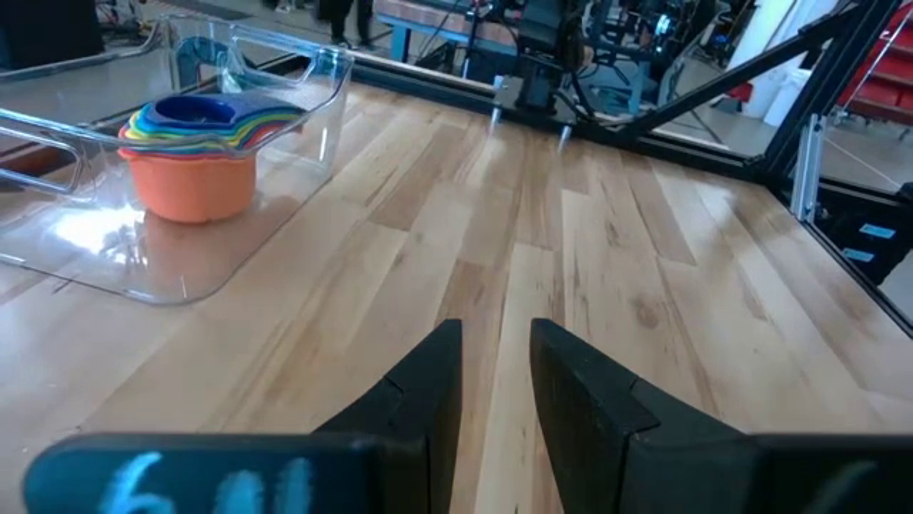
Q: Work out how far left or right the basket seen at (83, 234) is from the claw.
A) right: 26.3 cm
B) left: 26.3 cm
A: B
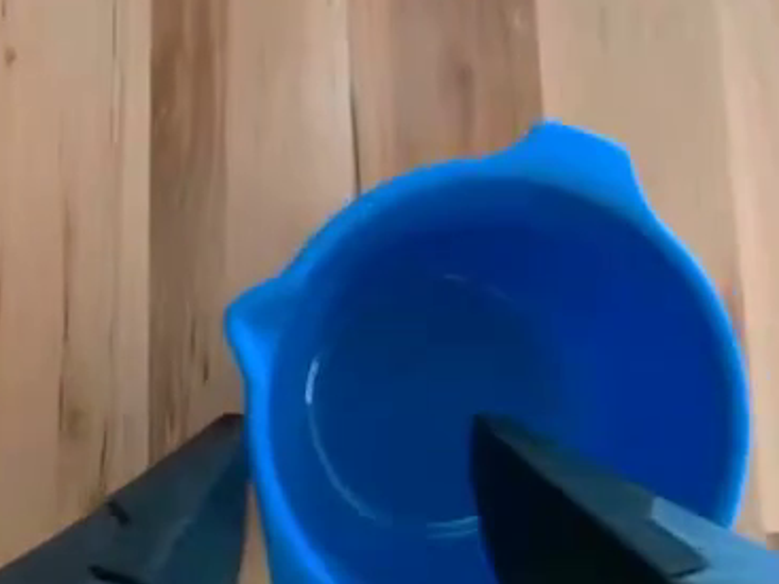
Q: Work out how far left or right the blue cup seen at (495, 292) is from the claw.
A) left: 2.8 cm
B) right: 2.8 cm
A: B
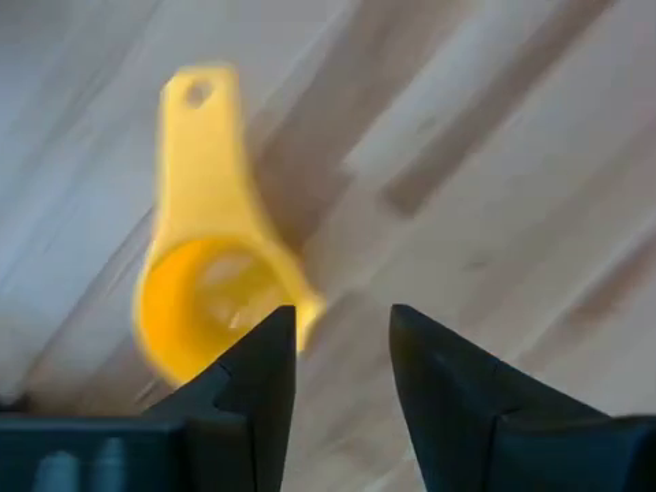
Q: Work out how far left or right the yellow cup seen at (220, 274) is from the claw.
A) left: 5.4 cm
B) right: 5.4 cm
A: A
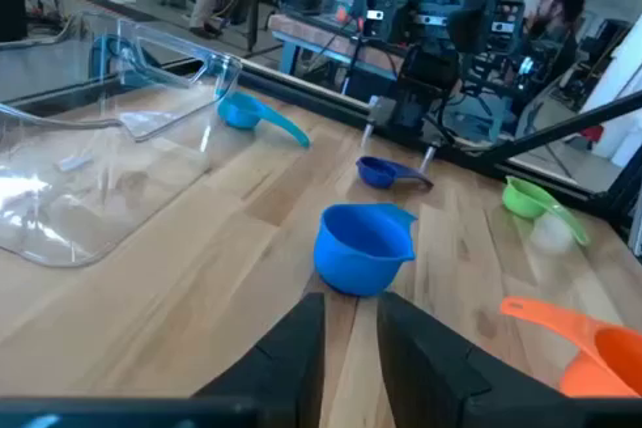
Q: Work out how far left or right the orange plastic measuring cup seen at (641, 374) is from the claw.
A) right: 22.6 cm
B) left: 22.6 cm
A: A
